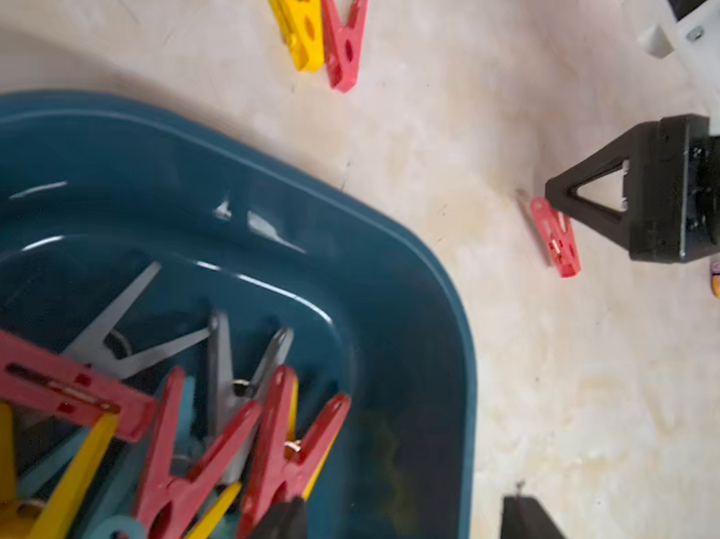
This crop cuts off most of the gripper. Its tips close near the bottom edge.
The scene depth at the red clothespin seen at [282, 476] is 154 mm.
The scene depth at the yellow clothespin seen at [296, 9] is 209 mm.
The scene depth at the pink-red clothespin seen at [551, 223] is 311 mm.
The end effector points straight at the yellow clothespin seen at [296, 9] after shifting 48 mm left and 90 mm up.
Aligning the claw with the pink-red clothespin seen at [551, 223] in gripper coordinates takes 102 mm right and 30 mm down.
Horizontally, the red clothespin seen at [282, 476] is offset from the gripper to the left.
